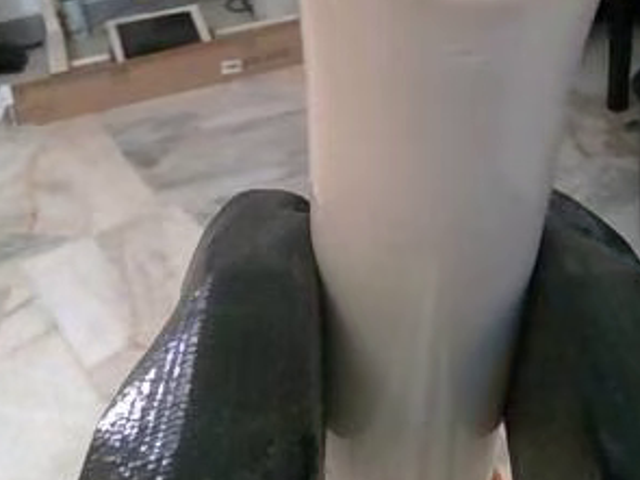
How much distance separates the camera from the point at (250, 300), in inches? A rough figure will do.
3 inches
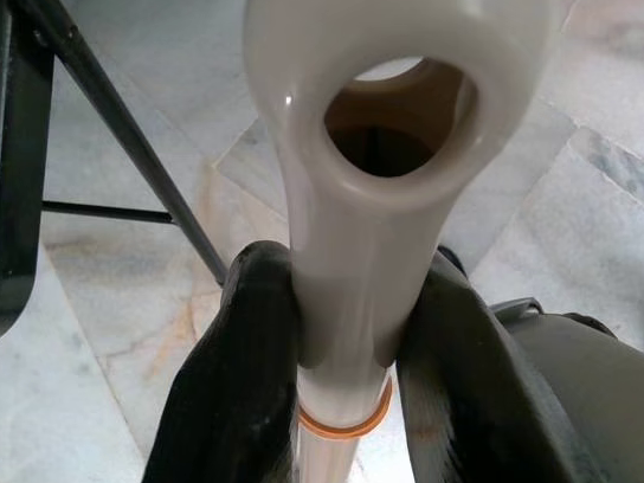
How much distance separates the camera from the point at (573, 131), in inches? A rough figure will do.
24 inches
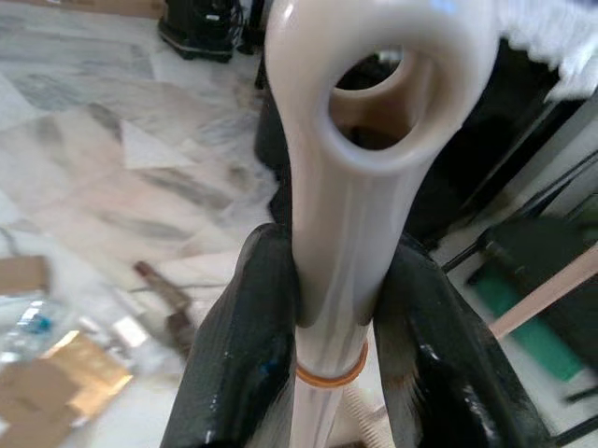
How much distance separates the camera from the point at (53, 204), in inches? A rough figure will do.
36 inches
